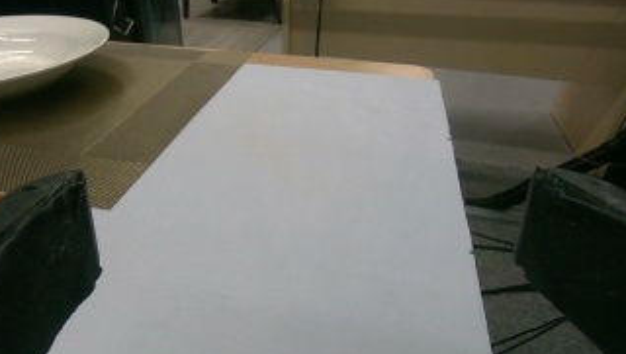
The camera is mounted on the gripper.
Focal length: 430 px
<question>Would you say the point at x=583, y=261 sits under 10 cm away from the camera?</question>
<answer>Yes.</answer>
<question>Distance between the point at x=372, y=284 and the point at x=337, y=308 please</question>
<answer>About 2.3 cm.</answer>
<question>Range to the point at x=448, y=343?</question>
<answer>The point at x=448, y=343 sits about 17.5 cm away.</answer>
